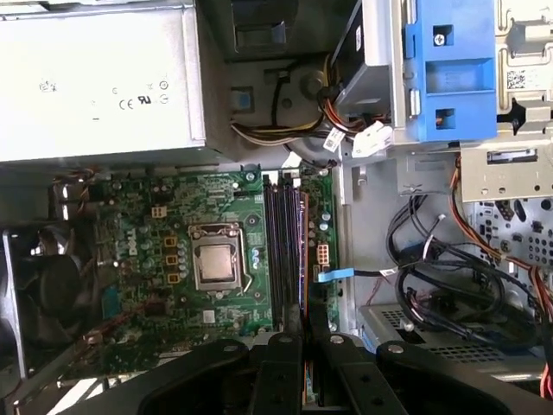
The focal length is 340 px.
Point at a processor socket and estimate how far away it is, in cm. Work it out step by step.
Location: (218, 242)
Edges: (215, 224), (217, 290)
Apparent span = sqrt((217 - 215)^2 + (290 - 224)^2) = 66 px
Actual span ≈ 6.7 cm
Distance = focal length * actual span / apparent span = 340 * 6.7 / 66 = 34.5 cm
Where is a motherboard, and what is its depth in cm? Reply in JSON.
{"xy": [183, 255], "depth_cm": 34.0}
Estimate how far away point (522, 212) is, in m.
0.285
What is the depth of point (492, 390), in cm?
8.2
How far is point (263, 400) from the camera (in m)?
0.077
